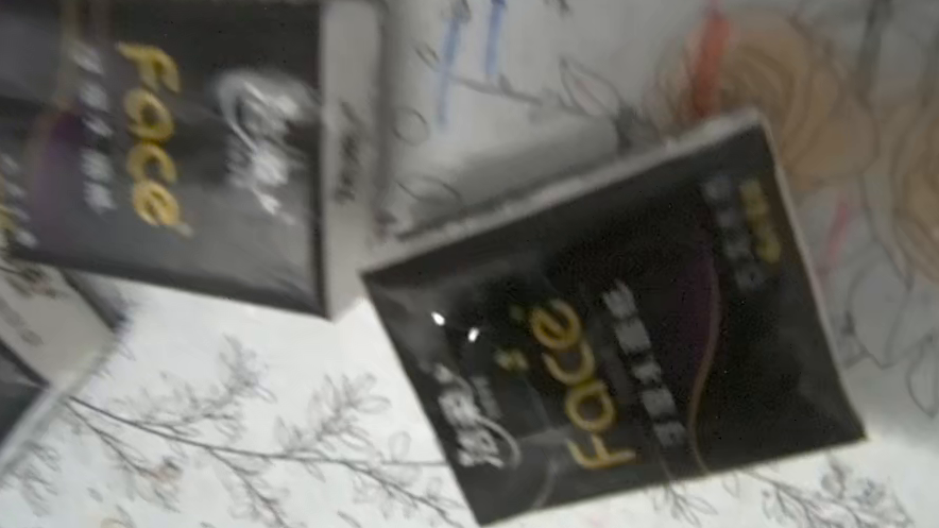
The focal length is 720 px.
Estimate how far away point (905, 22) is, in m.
0.101
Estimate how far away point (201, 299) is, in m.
0.148
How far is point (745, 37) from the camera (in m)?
0.107
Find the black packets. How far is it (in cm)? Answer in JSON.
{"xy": [614, 314], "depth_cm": 10.1}
